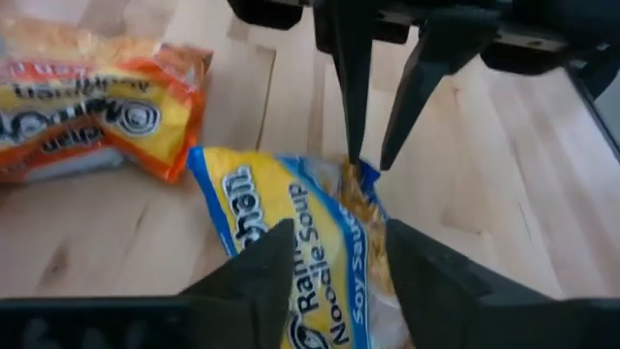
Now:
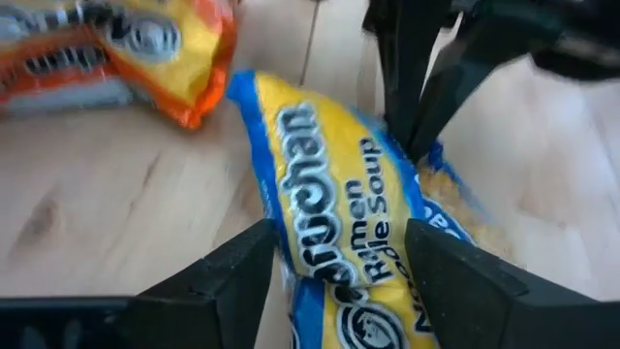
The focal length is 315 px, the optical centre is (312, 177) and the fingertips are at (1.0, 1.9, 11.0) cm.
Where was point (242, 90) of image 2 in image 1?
[196, 164]
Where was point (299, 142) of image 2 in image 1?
[240, 200]
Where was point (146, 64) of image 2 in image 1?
[134, 136]
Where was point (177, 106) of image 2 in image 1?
[159, 165]
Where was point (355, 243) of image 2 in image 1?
[297, 269]
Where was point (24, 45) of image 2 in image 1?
[42, 134]
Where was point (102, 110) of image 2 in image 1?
[99, 171]
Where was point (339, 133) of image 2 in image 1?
[271, 185]
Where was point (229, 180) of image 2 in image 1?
[202, 225]
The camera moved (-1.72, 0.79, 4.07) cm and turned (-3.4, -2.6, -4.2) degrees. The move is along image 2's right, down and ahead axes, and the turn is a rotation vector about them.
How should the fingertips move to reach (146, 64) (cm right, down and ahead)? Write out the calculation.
In image 1: (134, 136)
Lens distortion: small
Corrected for the turn = (134, 136) rotated by (3.4, 2.6, 4.2) degrees = (155, 106)
Parallax in y = 106 - 64 = 42 px
Pixels from centre = 106 - 177 = -71 px
Depth = (focal length * move down - pixels from centre * move ahead) / parallax = (315 * 0.79 - (-71) * 4.07) / 42 = (248.85 - (-288.97)) / 42 = 537.82 / 42 = 12.8 cm
Right of the camera = (x - centre x) * depth / focal length = (146 - 312) * 12.8 / 315 = -6.7 cm
Down from the camera = (y - centre y) * depth / focal length = (64 - 177) * 12.8 / 315 = -4.6 cm
From the fingertips = (right, down, depth) - fingertips = (-6.7, -4.6, 12.8) - (1.0, 1.9, 11.0) = (-7.7, -6.5, 1.8) cm
Is that point where the fingertips would close? no
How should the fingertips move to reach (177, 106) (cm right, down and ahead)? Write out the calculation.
In image 1: (159, 165)
Lens distortion: small
Corrected for the turn = (159, 165) rotated by (3.4, 2.6, 4.2) degrees = (178, 136)
Parallax in y = 136 - 106 = 30 px
Pixels from centre = 136 - 177 = -41 px
Depth = (focal length * move down - pixels from centre * move ahead) / parallax = (315 * 0.79 - (-41) * 4.07) / 30 = (248.85 - (-166.87)) / 30 = 415.72 / 30 = 13.9 cm
Right of the camera = (x - centre x) * depth / focal length = (177 - 312) * 13.9 / 315 = -6.0 cm
Down from the camera = (y - centre y) * depth / focal length = (106 - 177) * 13.9 / 315 = -3.1 cm
From the fingertips = (right, down, depth) - fingertips = (-6.0, -3.1, 13.9) - (1.0, 1.9, 11.0) = (-7.0, -5.0, 2.9) cm
Is that point where the fingertips would close? no
